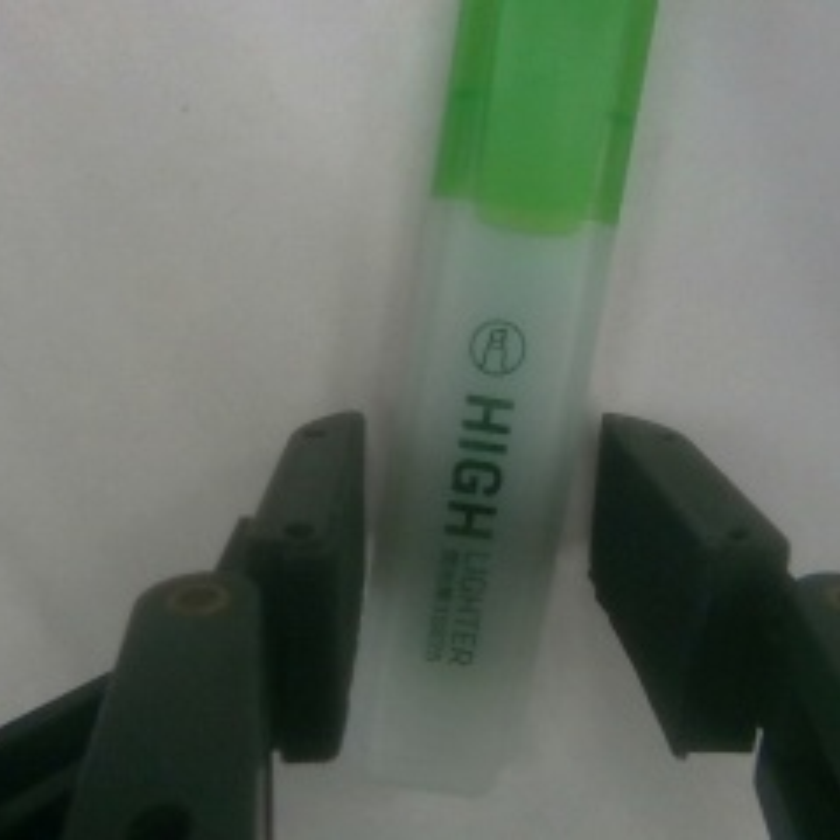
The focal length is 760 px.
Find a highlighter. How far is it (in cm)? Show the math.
Position in the image: (509, 383)
Endpoints: (408, 370), (580, 402)
Apparent span = √((580 - 408)² + (402 - 370)²) = 175 px
True span ≈ 2.1 cm
Distance from the camera = focal length · true span / apparent span = 760 · 2.1 / 175 = 9.1 cm
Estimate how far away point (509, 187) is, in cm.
8.6
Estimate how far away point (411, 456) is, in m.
0.093
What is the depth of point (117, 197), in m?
0.115
